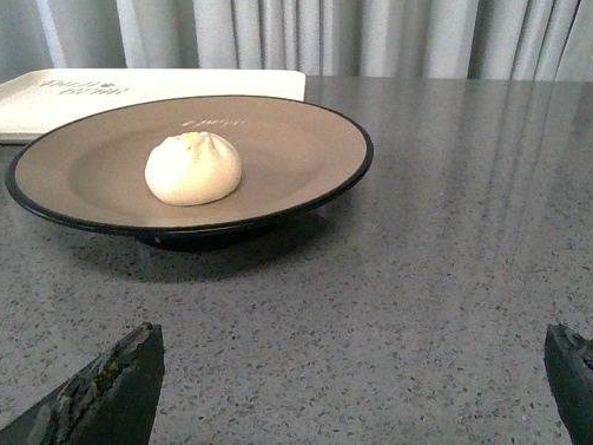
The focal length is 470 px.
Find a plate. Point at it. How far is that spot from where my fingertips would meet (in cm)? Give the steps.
Where the fingertips would meet: pixel (342, 337), depth: about 10.0 cm
Plate: pixel (303, 152), depth: about 34.4 cm
Forward = object depth - fingertip depth = 34.4 - 10.0 = 24.4 cm
Right of the fingertips: about -0.9 cm
Down from the fingertips: about -8.1 cm
Distance = sqrt(forward^2 + right^2 + down^2) = sqrt(24.4^2 + (-0.9)^2 + (-8.1)^2) = 25.7 cm
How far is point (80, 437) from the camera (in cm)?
6.9
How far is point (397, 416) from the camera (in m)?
0.183
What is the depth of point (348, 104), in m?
0.562
